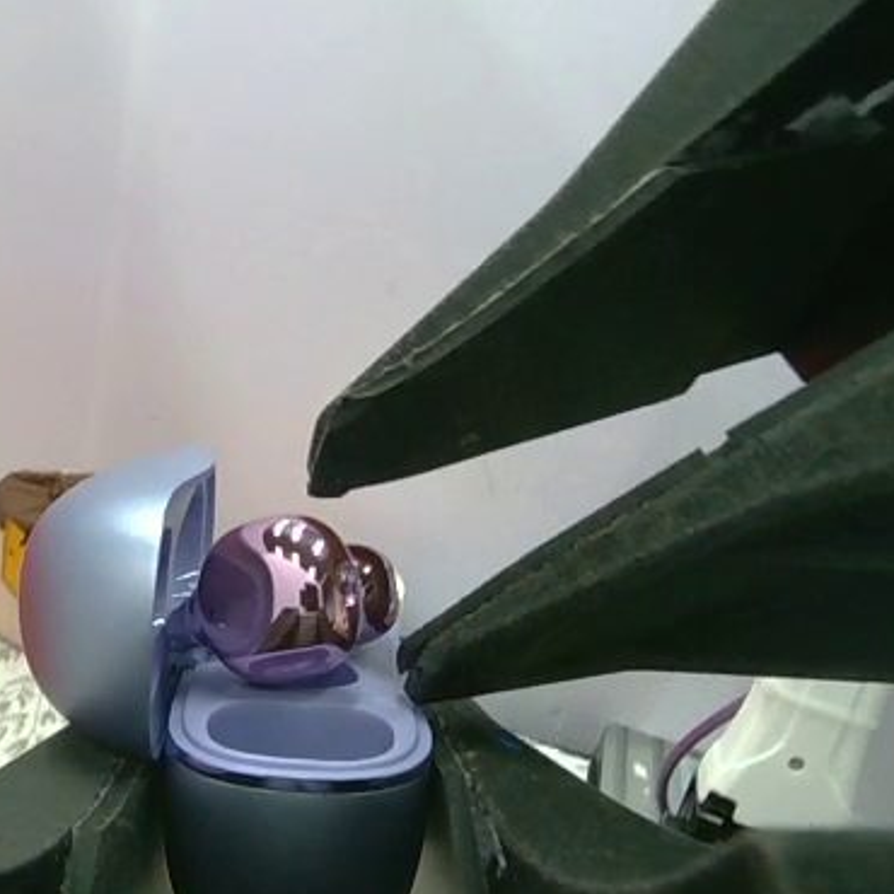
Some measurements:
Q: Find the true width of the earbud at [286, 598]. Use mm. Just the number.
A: 20
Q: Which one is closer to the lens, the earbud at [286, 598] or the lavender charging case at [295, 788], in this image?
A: lavender charging case
